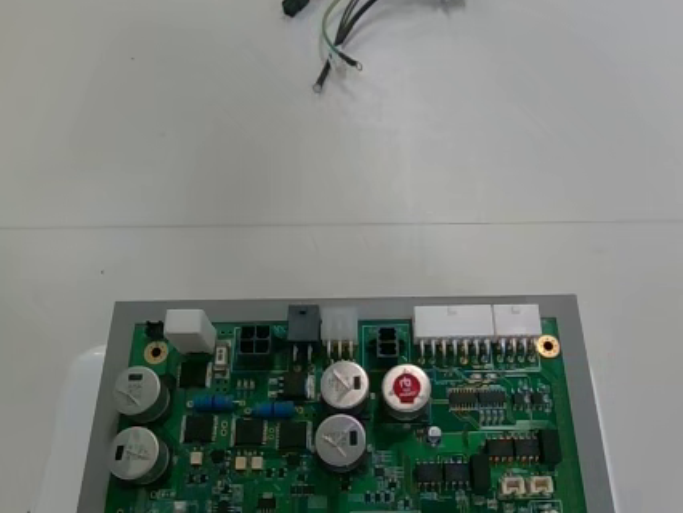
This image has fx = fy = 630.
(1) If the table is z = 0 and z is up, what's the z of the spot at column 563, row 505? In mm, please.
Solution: About 138 mm.
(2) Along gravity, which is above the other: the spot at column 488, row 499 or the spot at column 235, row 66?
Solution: The spot at column 488, row 499.
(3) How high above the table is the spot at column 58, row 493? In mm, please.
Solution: About 109 mm.
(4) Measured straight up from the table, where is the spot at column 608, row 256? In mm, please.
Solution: About 0 mm.
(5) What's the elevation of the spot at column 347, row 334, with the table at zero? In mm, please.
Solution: About 146 mm.
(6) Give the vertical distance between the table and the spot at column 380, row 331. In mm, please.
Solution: About 151 mm.
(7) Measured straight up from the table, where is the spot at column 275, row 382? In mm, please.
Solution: About 138 mm.
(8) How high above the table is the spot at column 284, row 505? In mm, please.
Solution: About 136 mm.
